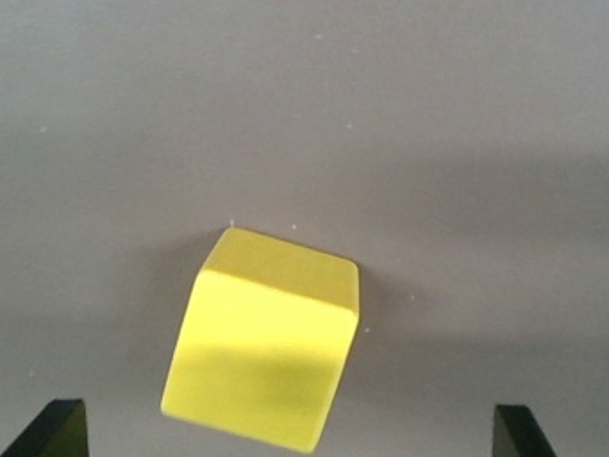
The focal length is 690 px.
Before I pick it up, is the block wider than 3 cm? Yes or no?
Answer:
yes
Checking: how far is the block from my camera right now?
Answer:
20.5 cm
